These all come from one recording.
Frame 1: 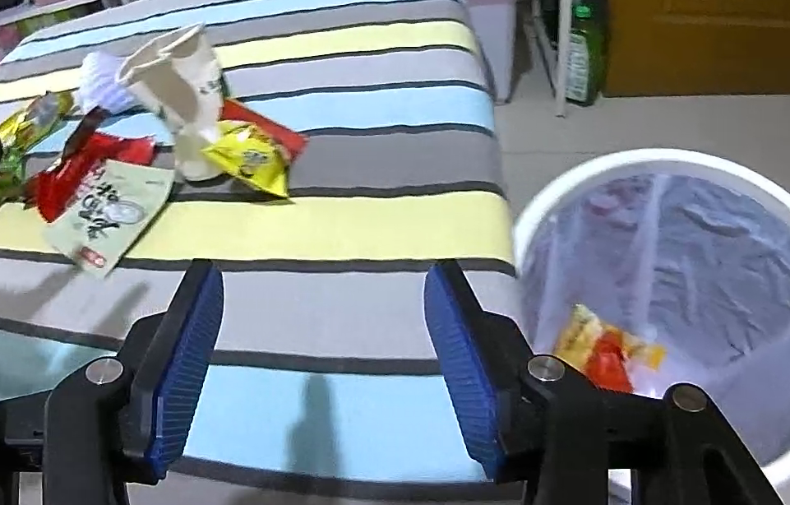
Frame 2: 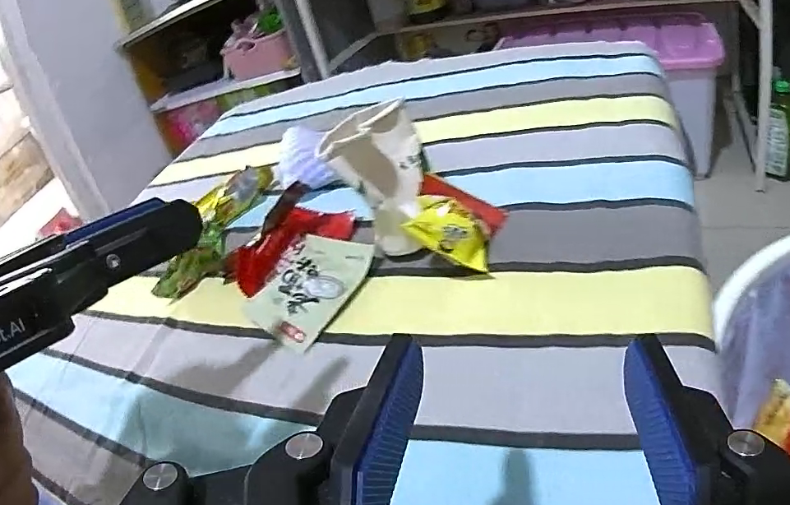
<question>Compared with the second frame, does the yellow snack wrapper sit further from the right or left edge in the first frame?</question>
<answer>right</answer>
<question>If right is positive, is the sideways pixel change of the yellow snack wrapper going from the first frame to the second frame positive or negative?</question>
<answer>positive</answer>
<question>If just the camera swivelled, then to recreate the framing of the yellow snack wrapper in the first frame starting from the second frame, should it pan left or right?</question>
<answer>right</answer>
